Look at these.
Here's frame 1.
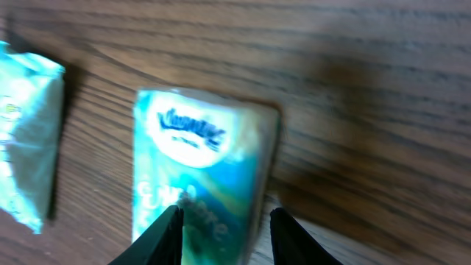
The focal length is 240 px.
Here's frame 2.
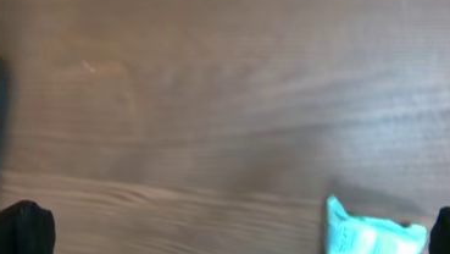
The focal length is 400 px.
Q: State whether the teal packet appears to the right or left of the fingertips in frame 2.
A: Right
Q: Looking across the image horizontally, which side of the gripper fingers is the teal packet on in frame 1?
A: Left
